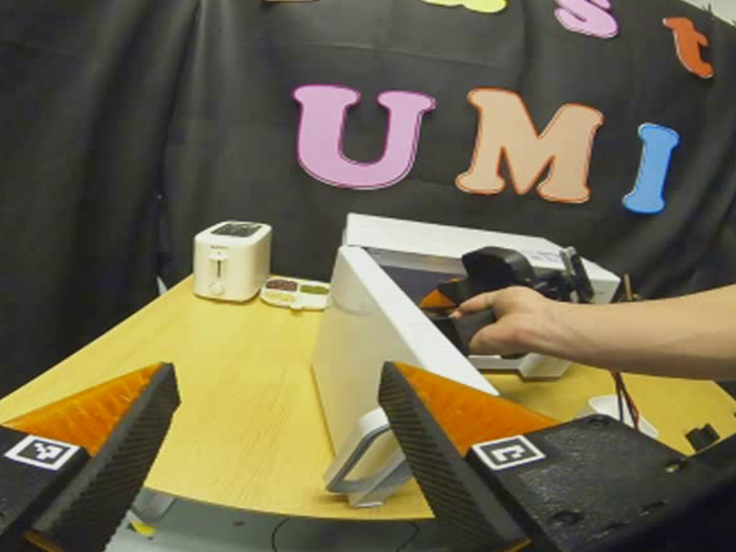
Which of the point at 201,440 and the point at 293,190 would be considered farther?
the point at 293,190

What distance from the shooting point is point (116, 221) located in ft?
2.58

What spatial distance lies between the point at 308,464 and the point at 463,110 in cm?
85.0

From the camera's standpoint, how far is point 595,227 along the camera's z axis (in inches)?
37.40

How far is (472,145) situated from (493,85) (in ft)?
0.57

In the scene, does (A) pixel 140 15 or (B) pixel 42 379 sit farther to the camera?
(A) pixel 140 15

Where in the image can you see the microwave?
(444, 243)

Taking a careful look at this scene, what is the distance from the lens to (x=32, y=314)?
604 millimetres

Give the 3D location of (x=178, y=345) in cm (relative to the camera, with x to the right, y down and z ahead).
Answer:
(-29.9, 13.7, 60.1)

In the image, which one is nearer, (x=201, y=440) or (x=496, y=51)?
(x=201, y=440)

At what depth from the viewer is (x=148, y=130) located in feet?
2.57

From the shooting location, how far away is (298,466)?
40.5 cm

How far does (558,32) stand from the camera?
2.561 feet

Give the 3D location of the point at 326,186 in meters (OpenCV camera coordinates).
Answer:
(-0.095, -0.236, 0.920)

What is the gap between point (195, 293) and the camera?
2.600 ft

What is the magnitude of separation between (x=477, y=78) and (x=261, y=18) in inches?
21.27

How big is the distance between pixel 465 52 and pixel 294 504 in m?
1.00

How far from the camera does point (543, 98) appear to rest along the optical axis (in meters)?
0.84
